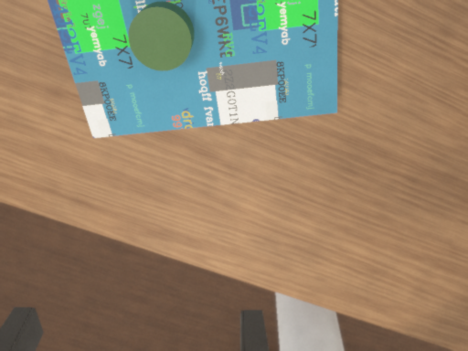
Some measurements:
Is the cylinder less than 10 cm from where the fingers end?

no

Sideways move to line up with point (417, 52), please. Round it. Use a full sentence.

The lateral move that lines the hand up with point (417, 52) is 18 cm to the right.

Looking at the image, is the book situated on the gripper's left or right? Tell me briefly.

The book lies to the gripper's right.

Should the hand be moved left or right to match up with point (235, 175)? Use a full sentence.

In the photo, point (235, 175) is found to the right of the gripper.

